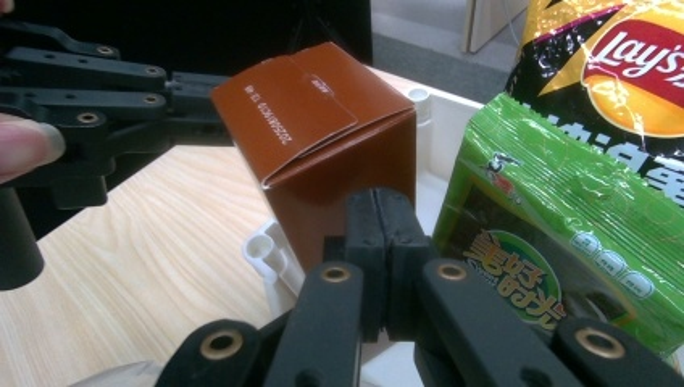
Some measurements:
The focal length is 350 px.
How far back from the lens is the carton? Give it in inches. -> approx. 3.1 inches
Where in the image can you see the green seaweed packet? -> column 565, row 234
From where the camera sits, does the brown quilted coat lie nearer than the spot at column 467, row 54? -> I can't answer that: there isn't a brown quilted coat in the photo.
